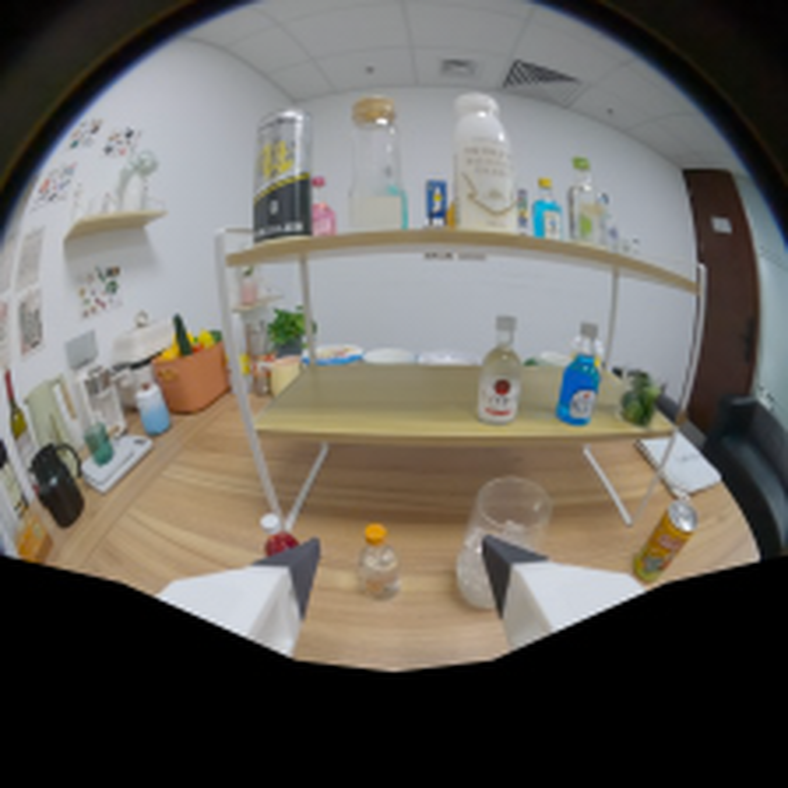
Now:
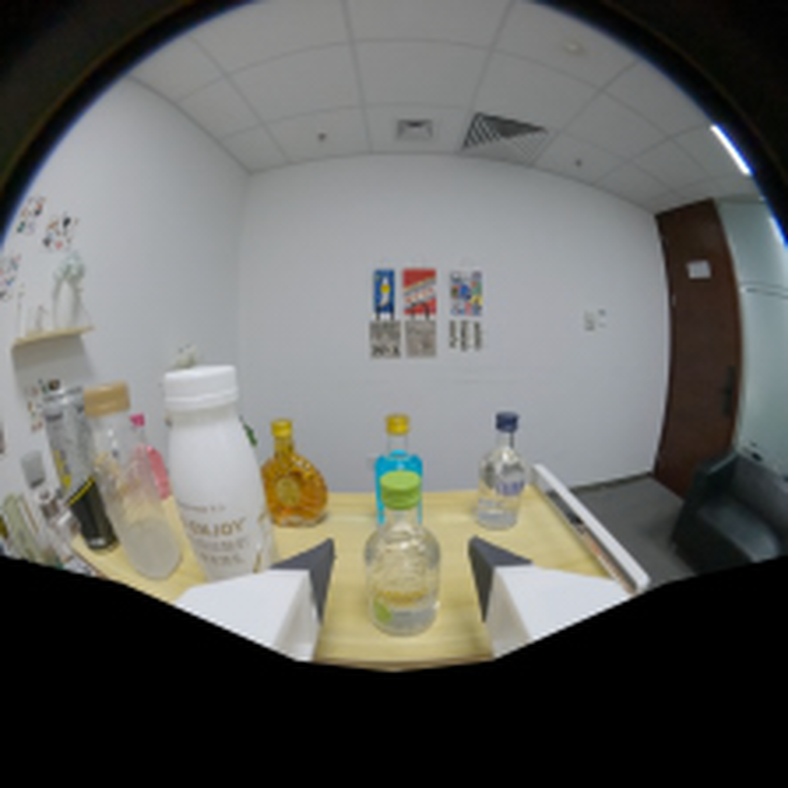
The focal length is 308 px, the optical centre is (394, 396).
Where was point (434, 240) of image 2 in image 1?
hidden
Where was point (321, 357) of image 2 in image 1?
[375, 258]
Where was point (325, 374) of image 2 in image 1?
[378, 275]
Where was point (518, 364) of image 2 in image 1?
[561, 275]
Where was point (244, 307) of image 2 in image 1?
hidden
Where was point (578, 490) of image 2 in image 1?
hidden
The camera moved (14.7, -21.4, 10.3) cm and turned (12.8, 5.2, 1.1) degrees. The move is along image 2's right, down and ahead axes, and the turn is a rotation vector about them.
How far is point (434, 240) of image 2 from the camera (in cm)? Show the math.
In image 1: hidden, so can't triangulate
Depth: about 175.3 cm
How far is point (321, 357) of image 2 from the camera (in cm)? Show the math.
In image 1: (375, 258)
Lens distortion: too large to triangulate
Depth: about 189.1 cm
